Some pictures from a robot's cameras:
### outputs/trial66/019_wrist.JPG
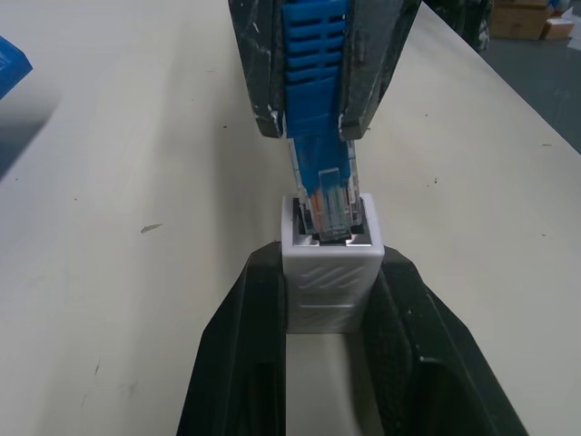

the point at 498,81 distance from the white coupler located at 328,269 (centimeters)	18.9
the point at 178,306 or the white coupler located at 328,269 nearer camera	white coupler located at 328,269
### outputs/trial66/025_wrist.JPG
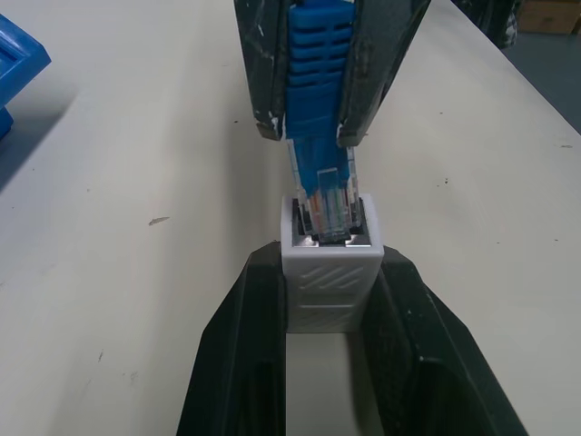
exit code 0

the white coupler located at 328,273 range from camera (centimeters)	7.5
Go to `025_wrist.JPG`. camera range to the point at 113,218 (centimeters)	12.3
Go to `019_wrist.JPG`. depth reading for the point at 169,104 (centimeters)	17.8
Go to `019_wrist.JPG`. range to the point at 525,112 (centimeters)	17.6
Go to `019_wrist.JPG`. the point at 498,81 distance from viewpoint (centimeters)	20.0
